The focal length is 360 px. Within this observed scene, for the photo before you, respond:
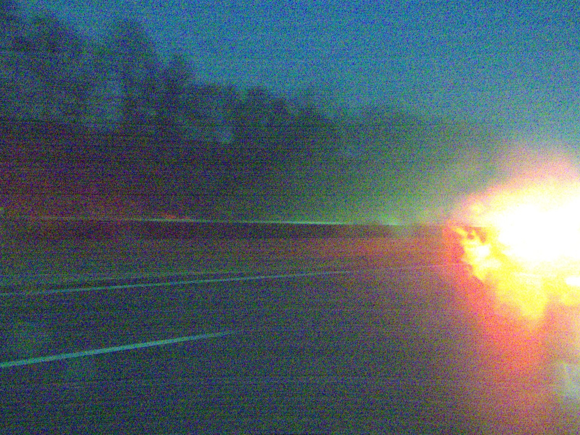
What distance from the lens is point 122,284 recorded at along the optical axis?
25.4 feet

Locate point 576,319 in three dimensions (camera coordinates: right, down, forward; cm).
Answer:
(445, 152, 547)

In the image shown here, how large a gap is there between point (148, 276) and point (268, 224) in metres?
4.23

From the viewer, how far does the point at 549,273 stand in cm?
550

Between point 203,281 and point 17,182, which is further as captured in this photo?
point 17,182

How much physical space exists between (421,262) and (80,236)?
10.4 metres

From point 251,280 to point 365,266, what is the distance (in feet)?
13.7

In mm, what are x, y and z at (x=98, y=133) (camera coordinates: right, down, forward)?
(-24467, -10318, 46114)

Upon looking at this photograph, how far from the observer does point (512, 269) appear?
5.99 meters

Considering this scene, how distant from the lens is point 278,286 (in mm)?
7795

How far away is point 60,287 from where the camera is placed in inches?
285

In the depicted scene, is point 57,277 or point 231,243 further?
point 231,243

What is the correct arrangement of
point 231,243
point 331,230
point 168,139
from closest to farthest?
point 231,243
point 331,230
point 168,139

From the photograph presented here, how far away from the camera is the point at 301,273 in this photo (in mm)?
9763

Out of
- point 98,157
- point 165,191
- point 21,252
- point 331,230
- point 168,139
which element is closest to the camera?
point 21,252

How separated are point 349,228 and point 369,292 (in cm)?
540

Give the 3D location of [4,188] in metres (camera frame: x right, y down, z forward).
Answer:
(-23.35, -2.28, 29.49)

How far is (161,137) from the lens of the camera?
49.7m

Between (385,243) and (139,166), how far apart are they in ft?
99.2

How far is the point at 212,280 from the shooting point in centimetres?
862

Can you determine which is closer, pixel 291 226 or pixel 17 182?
pixel 291 226

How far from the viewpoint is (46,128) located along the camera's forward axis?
43.5m

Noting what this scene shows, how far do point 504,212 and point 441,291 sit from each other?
226cm
